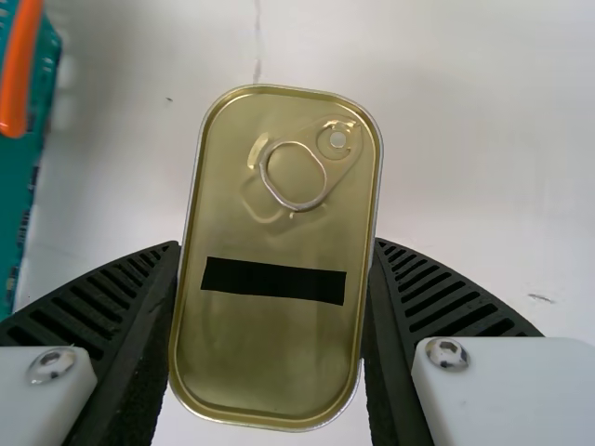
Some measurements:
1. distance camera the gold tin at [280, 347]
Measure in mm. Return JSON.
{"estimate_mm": 110}
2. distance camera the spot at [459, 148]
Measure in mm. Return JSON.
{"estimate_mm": 273}
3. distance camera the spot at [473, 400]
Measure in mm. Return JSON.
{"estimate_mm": 59}
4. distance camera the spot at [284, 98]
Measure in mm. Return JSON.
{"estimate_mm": 119}
